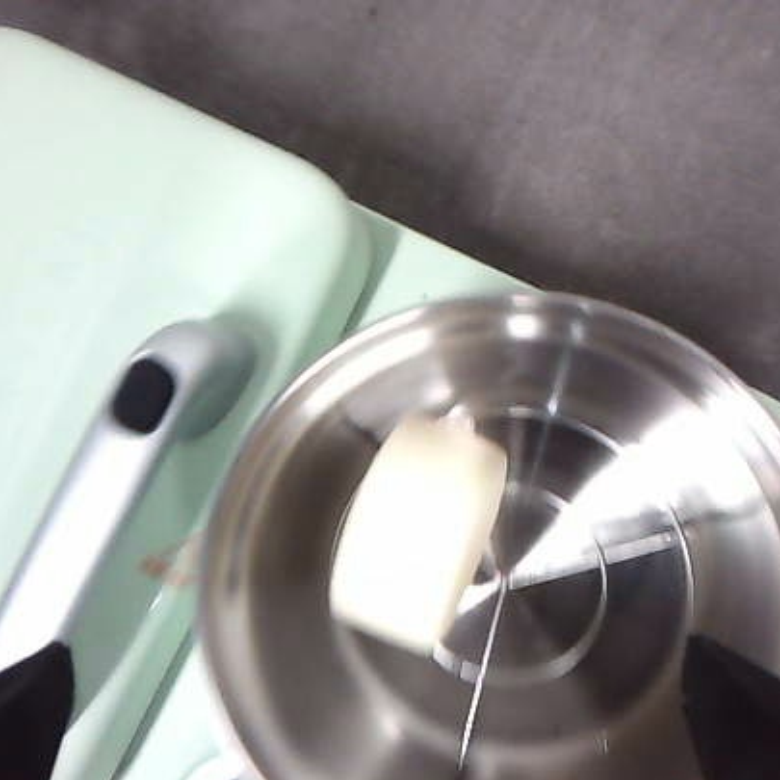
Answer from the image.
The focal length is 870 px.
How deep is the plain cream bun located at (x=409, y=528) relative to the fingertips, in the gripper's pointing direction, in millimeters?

94

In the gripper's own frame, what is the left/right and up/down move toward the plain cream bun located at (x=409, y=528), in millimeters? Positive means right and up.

(7, -24)

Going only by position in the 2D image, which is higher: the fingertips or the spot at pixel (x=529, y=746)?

the fingertips

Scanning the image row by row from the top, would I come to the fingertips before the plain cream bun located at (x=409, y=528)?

no

